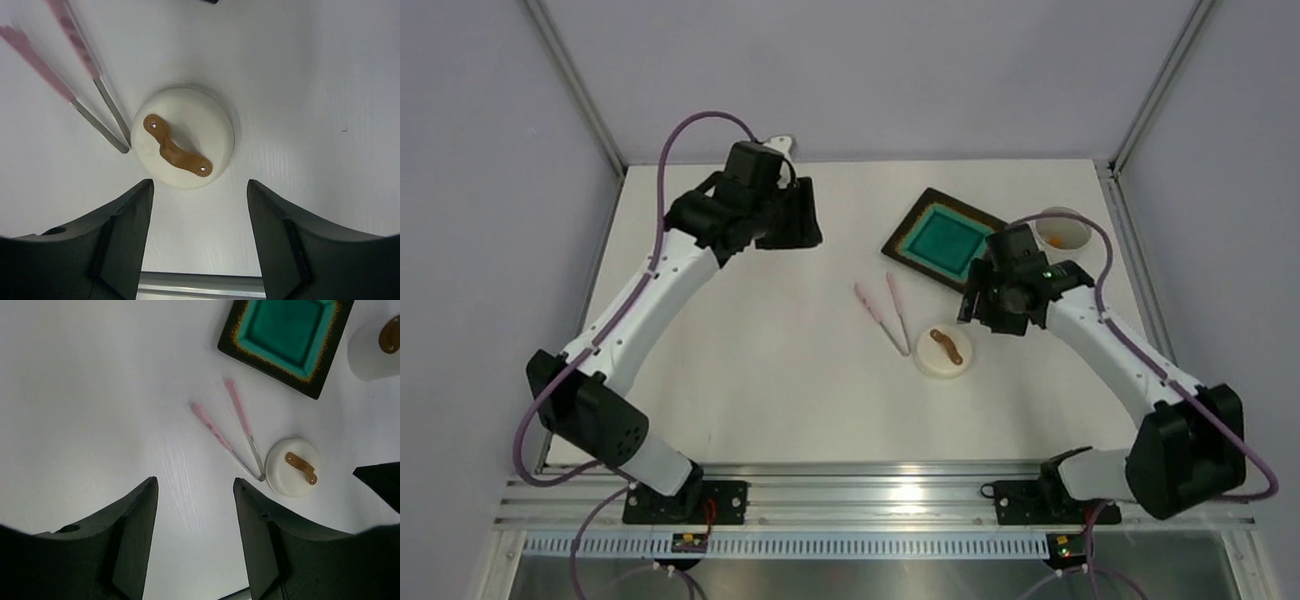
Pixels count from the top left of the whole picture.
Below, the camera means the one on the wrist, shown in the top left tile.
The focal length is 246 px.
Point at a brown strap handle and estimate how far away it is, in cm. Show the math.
Location: (176, 148)
Opposite edges: (143, 120), (205, 176)
Apparent size = sqrt((205 - 143)^2 + (176 - 120)^2) = 84 px
Physical size ≈ 8.1 cm
Depth = focal length * physical size / apparent size = 246 * 8.1 / 84 = 23.7 cm
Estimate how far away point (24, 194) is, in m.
0.36
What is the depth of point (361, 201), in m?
0.24
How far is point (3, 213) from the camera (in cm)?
39.1
